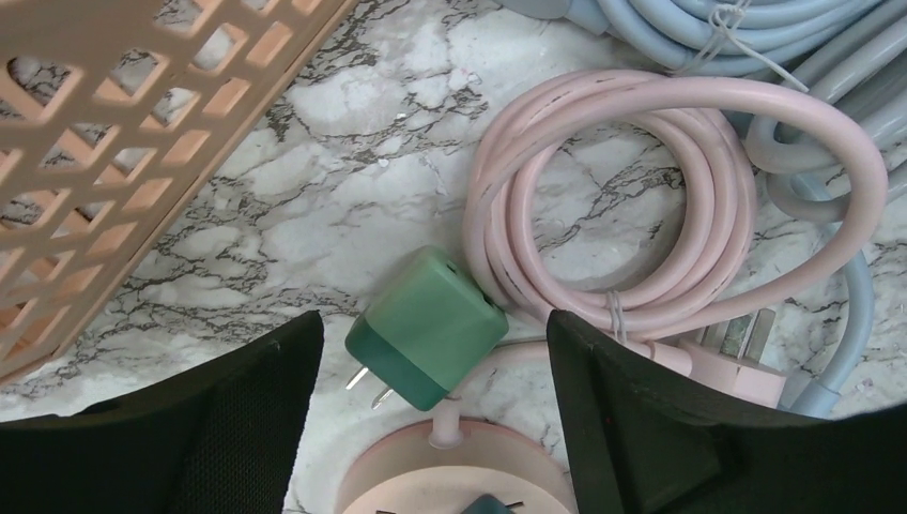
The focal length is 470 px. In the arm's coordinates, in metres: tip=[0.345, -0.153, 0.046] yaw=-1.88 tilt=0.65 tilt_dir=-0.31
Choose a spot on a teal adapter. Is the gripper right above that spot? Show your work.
Teal adapter: pixel (429, 327)
Going straight down, the gripper lands at: (435, 320)
Gap right in the image ≈ -0.003 m
Gap up in the image ≈ -0.002 m
Image right, in the arm's axes = (cos(yaw), sin(yaw)) = (cos(-1.88), sin(-1.88)) = (-0.304, -0.953)
Image up, in the arm's axes = (-sin(yaw), cos(yaw)) = (0.953, -0.304)
Move = gap right × image right + gap up × image up = -0.003 × (-0.304, -0.953) + (-0.002) × (0.953, -0.304) = (-0.001, 0.003) m
Goal = tip + move = (0.345, -0.153) + (-0.001, 0.003) = (0.344, -0.150) m
Distance to move = √((-0.001)² + 0.003²) = 0.003 m
Lined up (within 0.02 m)? 0.003 < 0.02, so yes
